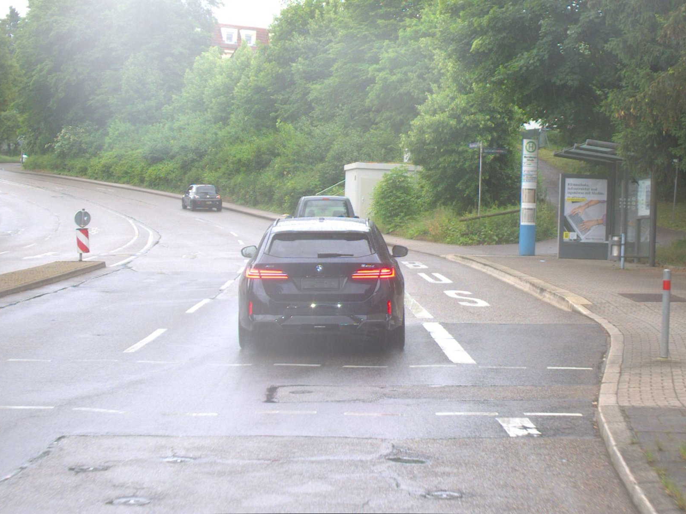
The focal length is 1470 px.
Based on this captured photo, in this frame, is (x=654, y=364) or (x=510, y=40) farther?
(x=510, y=40)

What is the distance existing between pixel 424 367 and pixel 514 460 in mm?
5606

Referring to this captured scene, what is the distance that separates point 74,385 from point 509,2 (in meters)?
31.9

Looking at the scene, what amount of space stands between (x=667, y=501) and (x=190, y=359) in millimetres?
8289

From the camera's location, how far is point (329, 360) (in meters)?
15.5

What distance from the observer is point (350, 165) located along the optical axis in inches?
2908

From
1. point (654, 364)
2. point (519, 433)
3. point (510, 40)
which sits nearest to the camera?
point (519, 433)

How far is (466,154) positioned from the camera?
5406cm

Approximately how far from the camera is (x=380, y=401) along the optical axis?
42.3 feet

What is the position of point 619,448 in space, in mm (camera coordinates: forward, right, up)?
(9938, 1864, -1286)

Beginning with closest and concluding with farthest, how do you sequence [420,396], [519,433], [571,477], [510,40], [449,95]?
1. [571,477]
2. [519,433]
3. [420,396]
4. [510,40]
5. [449,95]

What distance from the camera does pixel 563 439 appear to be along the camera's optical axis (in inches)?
419

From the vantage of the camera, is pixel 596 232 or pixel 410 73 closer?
pixel 596 232

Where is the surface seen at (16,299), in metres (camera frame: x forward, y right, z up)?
(25.57, -5.69, -0.73)

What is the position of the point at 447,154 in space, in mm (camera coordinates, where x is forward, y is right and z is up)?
(54825, 3916, 3806)

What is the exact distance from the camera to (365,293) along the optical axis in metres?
15.5

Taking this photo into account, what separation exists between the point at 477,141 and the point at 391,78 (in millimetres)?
20889

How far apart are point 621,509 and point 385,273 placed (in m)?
7.50

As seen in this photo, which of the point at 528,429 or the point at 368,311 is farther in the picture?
the point at 368,311

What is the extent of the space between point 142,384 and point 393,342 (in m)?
2.74

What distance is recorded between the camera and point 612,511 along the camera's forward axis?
319 inches

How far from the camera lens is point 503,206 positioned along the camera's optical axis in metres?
56.4

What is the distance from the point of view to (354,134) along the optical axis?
255 feet
